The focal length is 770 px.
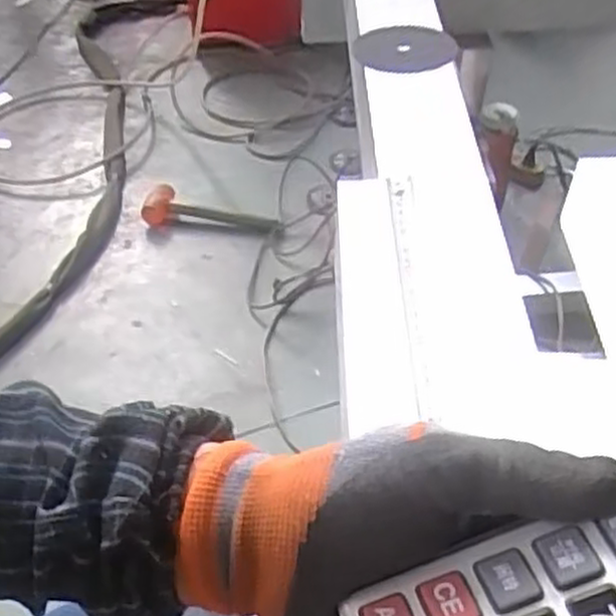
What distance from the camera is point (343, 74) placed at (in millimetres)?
1976

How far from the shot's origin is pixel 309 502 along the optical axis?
25.4 cm

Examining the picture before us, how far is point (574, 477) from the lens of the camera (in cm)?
25.7

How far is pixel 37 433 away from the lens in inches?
11.91

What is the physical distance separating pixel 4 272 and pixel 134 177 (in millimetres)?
373

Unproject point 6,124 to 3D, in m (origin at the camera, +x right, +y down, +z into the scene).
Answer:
(-0.715, -0.428, 1.847)

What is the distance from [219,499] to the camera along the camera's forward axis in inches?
10.97

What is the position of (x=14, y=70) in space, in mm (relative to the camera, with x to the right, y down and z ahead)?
(-738, -583, 1977)

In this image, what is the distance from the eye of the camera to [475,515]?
264 mm

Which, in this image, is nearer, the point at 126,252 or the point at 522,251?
the point at 126,252

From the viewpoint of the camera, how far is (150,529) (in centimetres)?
27.2

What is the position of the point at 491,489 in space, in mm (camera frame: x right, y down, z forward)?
(59, 59, 251)

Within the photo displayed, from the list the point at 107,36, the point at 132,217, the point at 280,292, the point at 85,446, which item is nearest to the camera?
the point at 85,446

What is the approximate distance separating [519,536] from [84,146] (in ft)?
5.541

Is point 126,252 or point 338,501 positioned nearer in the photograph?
point 338,501

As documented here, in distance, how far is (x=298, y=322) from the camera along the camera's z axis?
141.8 cm

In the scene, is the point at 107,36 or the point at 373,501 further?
the point at 107,36

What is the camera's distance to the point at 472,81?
5.554ft

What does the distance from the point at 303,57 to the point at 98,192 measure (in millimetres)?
830

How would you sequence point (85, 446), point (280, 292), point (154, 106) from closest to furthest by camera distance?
point (85, 446)
point (280, 292)
point (154, 106)

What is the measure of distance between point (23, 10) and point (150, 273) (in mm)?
1333

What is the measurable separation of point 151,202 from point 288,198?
12.60 inches

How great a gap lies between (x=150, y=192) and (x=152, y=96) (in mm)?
330
